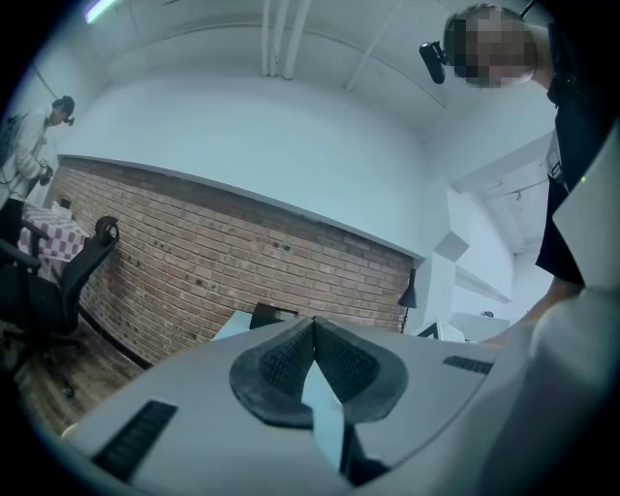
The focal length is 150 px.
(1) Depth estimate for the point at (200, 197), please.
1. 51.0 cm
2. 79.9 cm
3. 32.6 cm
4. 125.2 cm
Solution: 2
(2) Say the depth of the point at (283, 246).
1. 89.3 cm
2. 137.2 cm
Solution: 1
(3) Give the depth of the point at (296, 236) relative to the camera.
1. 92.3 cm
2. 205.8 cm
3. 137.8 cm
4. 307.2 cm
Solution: 1
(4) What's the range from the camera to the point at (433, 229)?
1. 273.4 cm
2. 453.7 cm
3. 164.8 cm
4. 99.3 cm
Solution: 4
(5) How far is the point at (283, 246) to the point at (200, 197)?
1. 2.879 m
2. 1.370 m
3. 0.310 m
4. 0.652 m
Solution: 4
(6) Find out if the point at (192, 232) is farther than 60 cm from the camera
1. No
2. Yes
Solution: 2
